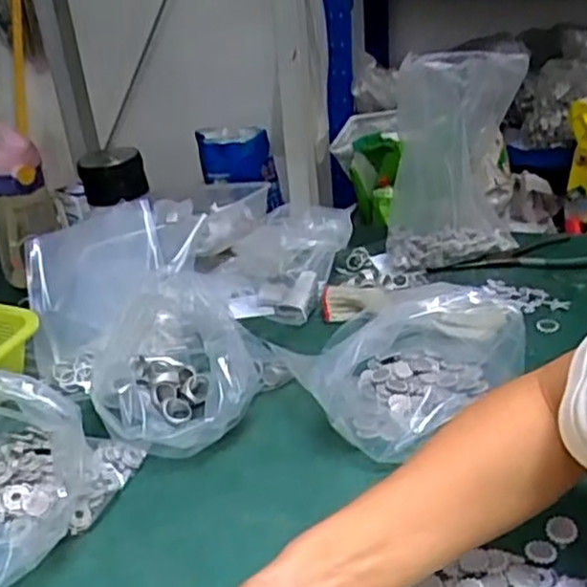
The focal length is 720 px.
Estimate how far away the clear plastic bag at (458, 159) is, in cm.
85.8
